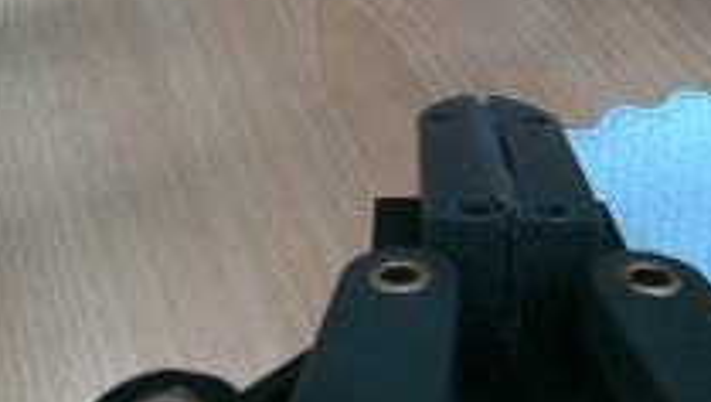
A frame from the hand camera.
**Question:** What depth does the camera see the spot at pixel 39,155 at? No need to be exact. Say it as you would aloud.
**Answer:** eighteen centimetres

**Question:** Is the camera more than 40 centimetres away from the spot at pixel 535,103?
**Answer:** no

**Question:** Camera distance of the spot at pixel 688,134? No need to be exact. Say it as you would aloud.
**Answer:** eighteen centimetres

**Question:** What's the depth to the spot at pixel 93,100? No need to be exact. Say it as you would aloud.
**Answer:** nineteen centimetres

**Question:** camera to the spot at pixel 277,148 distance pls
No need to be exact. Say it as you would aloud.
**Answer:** eighteen centimetres

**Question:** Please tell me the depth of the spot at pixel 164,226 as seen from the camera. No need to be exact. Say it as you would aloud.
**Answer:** seventeen centimetres

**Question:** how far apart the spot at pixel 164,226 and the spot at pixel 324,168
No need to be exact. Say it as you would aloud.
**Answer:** four centimetres

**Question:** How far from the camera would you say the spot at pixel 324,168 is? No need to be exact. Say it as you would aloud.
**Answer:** seventeen centimetres

